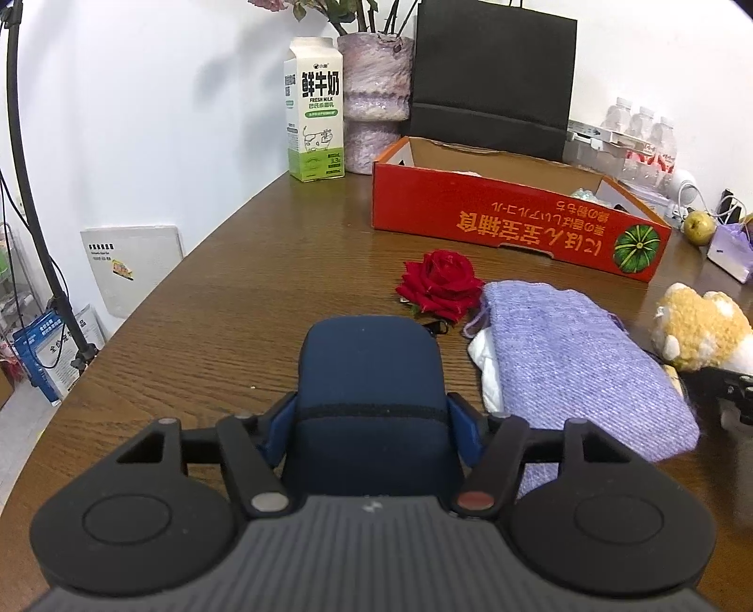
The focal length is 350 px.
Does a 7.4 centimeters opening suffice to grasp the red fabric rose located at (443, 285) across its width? Yep
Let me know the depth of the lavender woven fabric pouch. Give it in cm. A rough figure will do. 16 centimeters
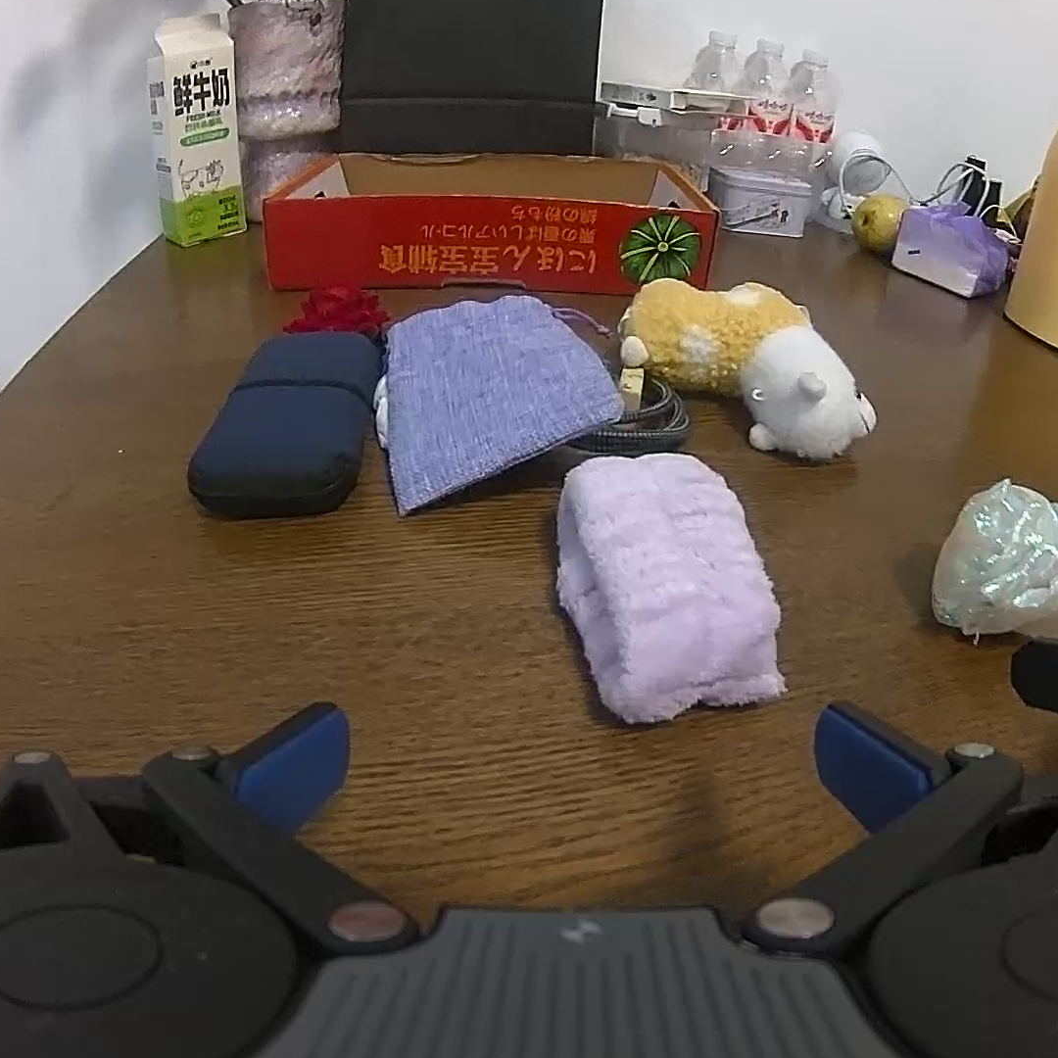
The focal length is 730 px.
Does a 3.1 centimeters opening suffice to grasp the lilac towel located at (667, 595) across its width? Nope
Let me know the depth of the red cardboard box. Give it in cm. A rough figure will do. 47 centimeters
